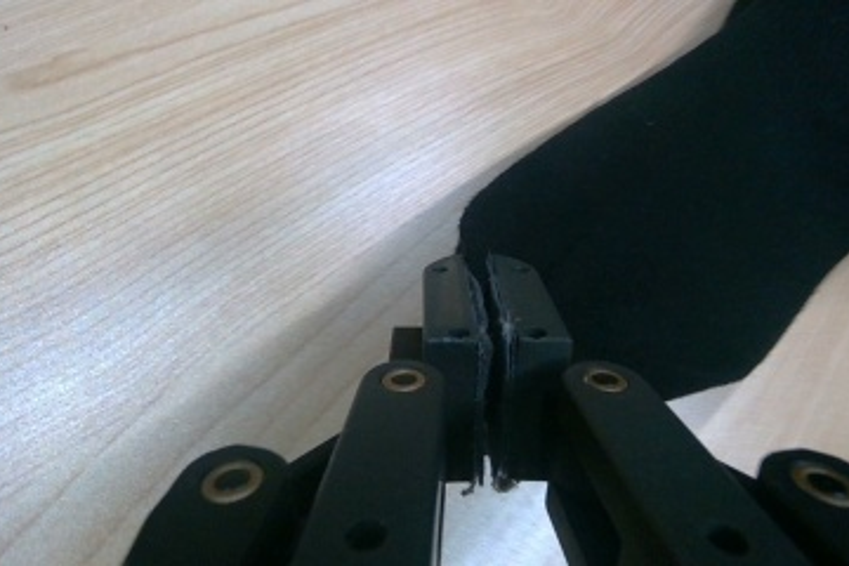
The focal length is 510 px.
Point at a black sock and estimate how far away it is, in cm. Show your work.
Location: (685, 211)
Edge pixels: (657, 75), (808, 295)
Size in pixels = sqrt((808 - 657)^2 + (295 - 75)^2) = 267 px
True size: about 9.3 cm
Depth = focal length * true size / size in pixels = 510 * 9.3 / 267 = 17.8 cm
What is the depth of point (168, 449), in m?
0.114
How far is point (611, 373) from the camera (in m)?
0.075
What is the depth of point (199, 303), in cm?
12.6
